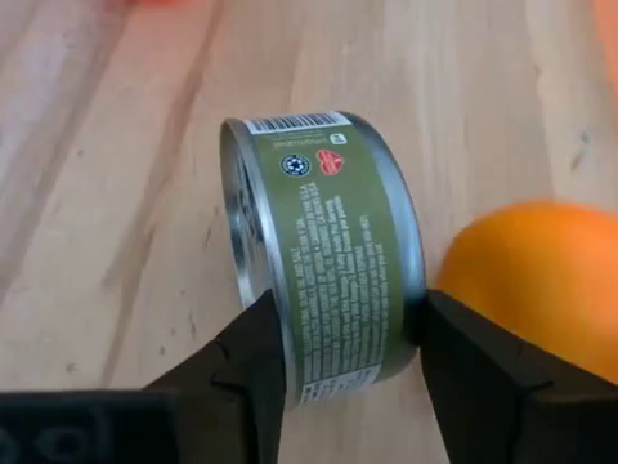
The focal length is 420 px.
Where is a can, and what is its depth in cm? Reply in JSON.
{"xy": [325, 233], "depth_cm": 8.8}
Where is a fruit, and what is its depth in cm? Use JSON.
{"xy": [554, 268], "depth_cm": 11.3}
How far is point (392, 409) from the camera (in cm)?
15.5
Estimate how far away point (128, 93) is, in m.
0.205
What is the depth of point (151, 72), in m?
0.213
